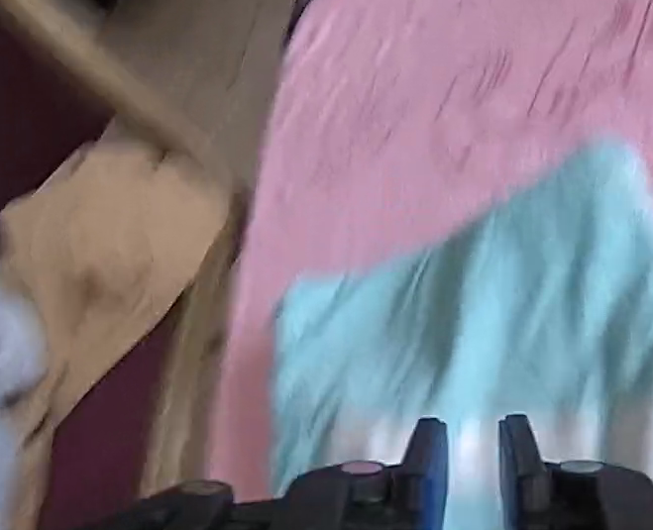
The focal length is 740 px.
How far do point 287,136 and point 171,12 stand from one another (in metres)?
2.197

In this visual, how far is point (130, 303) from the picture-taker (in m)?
0.435

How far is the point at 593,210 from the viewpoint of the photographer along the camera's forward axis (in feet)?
0.827

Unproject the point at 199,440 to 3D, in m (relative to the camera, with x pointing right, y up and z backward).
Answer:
(-0.077, -0.101, -0.422)

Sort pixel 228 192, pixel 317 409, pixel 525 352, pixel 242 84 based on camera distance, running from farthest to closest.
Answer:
pixel 242 84 > pixel 228 192 > pixel 317 409 > pixel 525 352

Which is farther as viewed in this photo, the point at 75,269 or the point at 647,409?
the point at 75,269

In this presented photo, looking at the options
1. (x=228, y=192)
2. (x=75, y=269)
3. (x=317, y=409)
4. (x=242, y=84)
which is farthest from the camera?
(x=242, y=84)

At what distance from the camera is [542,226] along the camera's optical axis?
0.266 metres

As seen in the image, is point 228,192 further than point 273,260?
Yes

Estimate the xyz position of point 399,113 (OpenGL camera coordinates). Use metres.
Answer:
(0.038, 0.081, -0.389)

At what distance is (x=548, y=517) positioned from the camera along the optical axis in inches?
3.59

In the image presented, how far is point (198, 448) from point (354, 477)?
0.341 m

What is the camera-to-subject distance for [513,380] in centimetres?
25.3

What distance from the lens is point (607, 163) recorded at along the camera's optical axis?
25.3 centimetres

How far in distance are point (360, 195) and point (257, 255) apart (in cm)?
9.0

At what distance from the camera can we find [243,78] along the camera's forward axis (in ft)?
5.293

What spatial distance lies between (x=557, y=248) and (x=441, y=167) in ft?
0.314

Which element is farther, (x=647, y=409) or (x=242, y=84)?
(x=242, y=84)

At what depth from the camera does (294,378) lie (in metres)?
0.327

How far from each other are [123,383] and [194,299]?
0.227 ft

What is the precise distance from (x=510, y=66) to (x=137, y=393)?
0.281 meters

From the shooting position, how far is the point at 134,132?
519 millimetres

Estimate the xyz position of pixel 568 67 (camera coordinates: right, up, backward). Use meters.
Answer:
(0.103, 0.087, -0.303)
